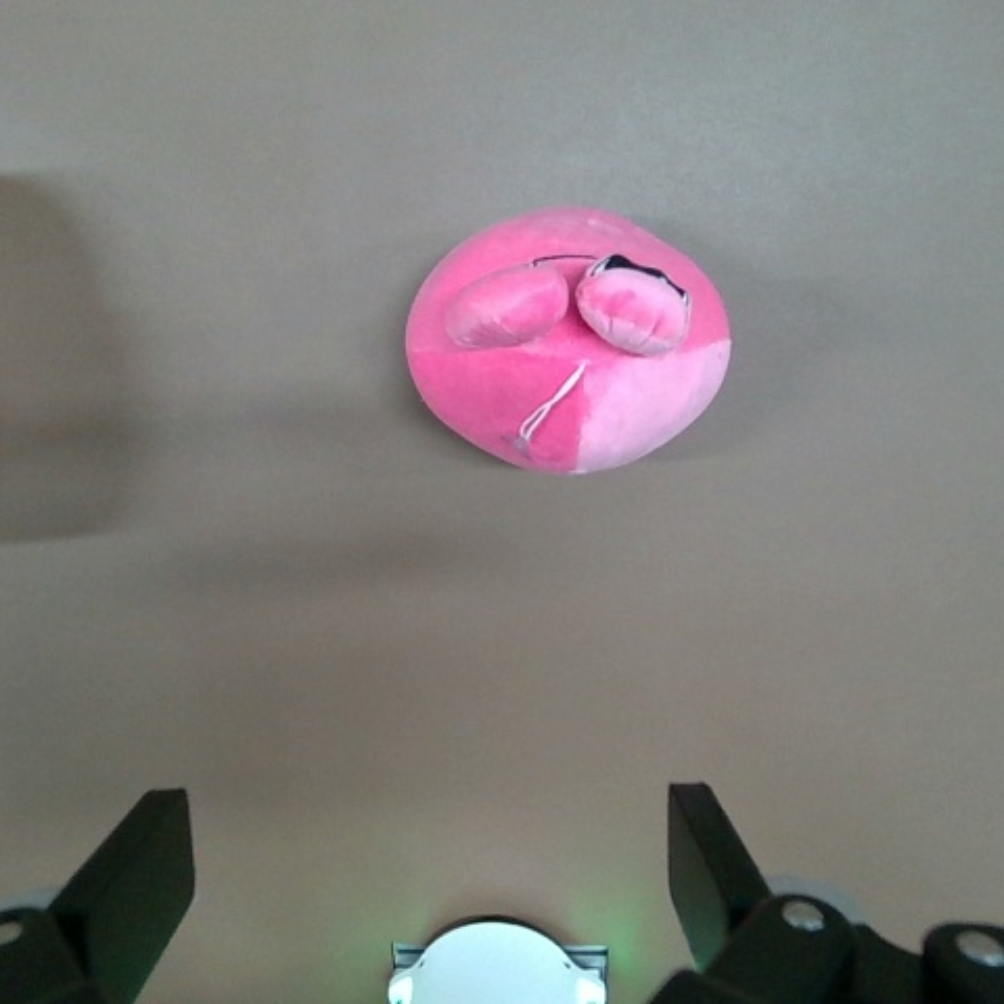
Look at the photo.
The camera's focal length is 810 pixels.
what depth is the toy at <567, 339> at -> ~15.7 in
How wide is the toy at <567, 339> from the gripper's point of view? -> ~6.7 in
